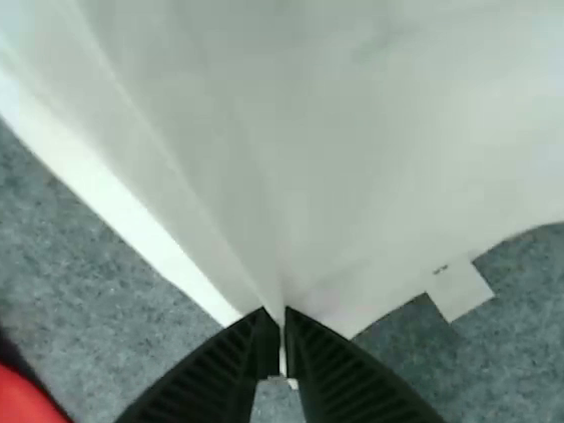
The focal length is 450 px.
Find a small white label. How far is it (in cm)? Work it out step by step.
Position in the image: (458, 288)
Opposite edges: (434, 304), (479, 274)
Apparent size = sqrt((479 - 434)^2 + (304 - 274)^2) = 54 px
Real size: about 2.1 cm
Distance from the camera = focal length * real size / apparent size = 450 * 2.1 / 54 = 17.5 cm
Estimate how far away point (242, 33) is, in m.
0.135
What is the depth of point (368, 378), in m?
0.099
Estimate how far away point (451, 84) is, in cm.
14.1
